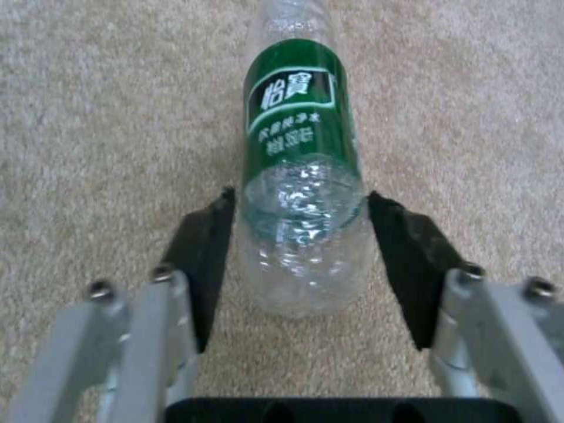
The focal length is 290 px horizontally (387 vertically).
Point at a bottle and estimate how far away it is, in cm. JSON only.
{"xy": [310, 185], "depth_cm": 11.1}
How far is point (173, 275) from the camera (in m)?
0.08
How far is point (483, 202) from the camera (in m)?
0.23
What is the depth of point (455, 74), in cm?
27.5
